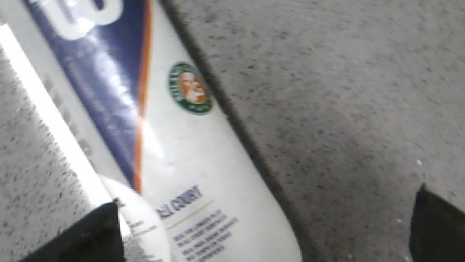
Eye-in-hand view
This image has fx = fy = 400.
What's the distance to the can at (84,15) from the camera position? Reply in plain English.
It's roughly 171 millimeters from the lens.
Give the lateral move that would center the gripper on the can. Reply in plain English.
77 millimeters to the left, more or less.
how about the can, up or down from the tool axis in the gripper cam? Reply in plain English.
That's a move up.
